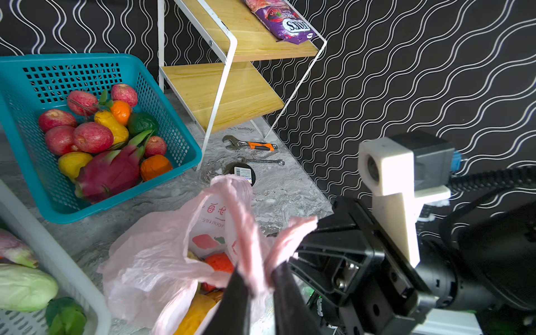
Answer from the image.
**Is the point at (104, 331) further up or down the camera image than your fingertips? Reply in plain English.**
In the camera image, the point at (104, 331) appears further down.

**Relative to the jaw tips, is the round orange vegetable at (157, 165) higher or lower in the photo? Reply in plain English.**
The round orange vegetable at (157, 165) is higher in the photo.

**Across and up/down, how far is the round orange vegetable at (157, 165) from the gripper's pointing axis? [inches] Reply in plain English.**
Aligning the claw with the round orange vegetable at (157, 165) in the gripper's frame takes 9.1 in left and 4.6 in down.

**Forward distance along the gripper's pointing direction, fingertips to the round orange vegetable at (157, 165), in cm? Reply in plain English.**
To be level with the round orange vegetable at (157, 165), the gripper must still advance 30.7 cm.

